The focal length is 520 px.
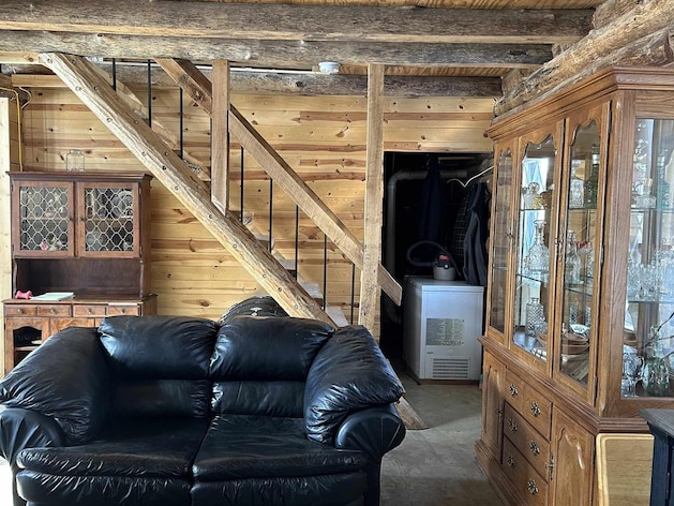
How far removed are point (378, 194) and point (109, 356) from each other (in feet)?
6.39

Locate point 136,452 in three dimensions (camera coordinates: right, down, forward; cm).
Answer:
(-84, 84, 218)

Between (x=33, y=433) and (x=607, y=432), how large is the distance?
228 cm

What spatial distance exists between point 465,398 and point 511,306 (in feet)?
6.31

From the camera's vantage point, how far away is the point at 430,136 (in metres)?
5.00

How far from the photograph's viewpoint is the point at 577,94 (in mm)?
2038

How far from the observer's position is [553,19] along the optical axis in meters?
2.89

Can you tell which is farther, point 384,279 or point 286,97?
point 286,97

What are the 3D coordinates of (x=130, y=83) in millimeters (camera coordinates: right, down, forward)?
(-1815, -1491, 4537)

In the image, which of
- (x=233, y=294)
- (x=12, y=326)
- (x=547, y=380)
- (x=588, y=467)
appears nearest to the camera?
(x=588, y=467)

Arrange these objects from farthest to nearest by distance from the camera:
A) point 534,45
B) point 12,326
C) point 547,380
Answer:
1. point 12,326
2. point 534,45
3. point 547,380

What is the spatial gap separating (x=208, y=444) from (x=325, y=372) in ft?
2.04

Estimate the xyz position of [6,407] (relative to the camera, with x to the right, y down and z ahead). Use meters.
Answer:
(-1.44, 0.68, 2.25)

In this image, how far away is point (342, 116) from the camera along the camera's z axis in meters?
4.98

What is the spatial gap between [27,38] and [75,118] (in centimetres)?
162

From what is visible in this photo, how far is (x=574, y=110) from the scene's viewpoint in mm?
2089

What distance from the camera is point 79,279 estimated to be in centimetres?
482

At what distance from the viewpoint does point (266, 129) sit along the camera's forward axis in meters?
4.96

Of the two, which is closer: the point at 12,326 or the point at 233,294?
the point at 12,326

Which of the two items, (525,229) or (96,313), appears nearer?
(525,229)

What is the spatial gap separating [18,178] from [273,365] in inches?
122

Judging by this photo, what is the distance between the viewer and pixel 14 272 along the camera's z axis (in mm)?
4441

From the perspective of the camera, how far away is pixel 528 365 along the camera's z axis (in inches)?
98.5
